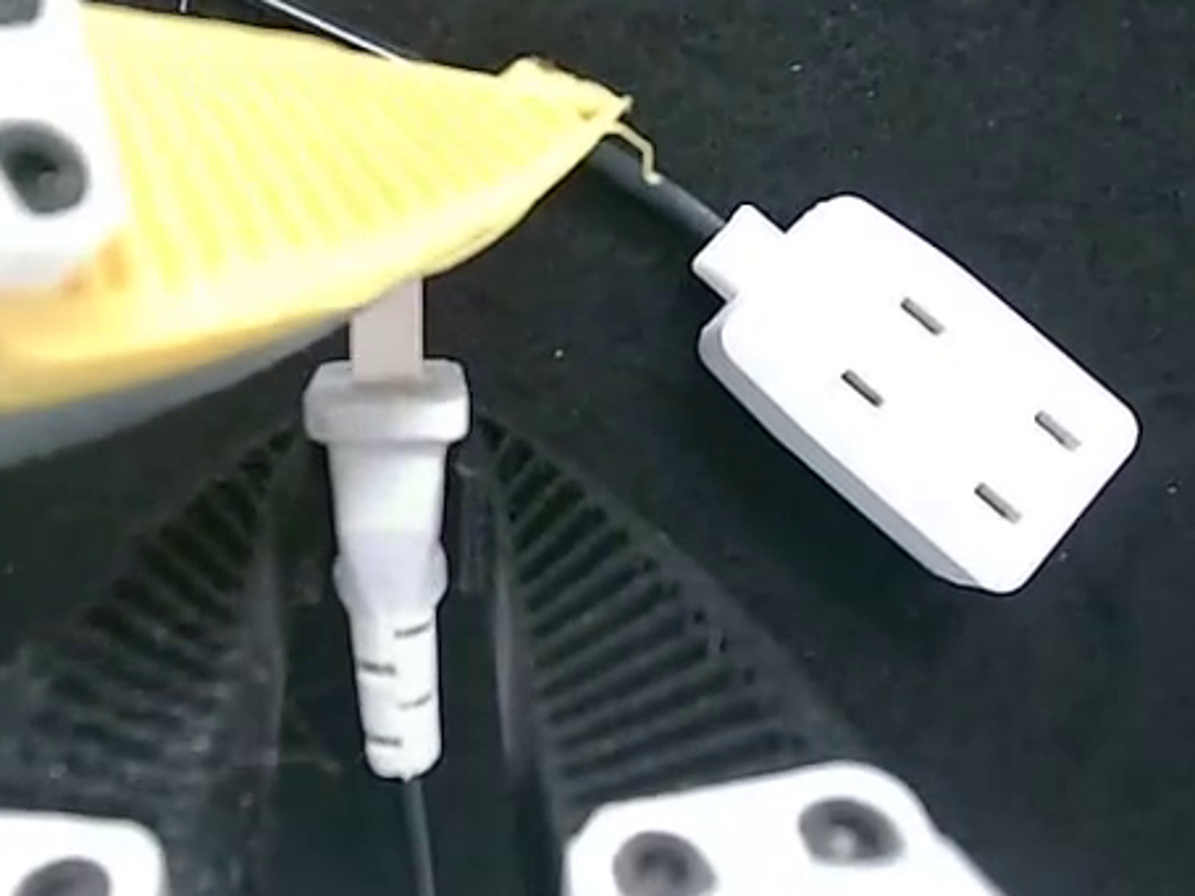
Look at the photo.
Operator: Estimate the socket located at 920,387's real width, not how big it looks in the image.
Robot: To grasp the socket located at 920,387, the gripper must open about 1.3 inches.
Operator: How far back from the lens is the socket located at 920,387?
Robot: The socket located at 920,387 has a depth from the camera of 6.0 inches.
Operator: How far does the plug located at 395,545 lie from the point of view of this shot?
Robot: The photo places the plug located at 395,545 at a depth of 4.6 inches.
